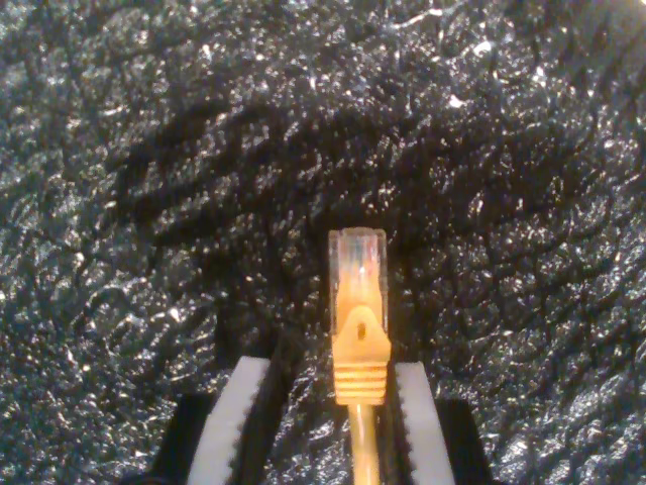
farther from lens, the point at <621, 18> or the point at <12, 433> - the point at <12, 433>
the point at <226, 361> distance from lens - 146 mm
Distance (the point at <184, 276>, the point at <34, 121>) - 45 mm
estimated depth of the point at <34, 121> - 130 mm
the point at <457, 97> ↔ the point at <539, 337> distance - 59 mm
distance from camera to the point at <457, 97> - 129 mm
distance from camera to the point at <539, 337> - 145 mm
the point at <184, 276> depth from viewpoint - 140 mm
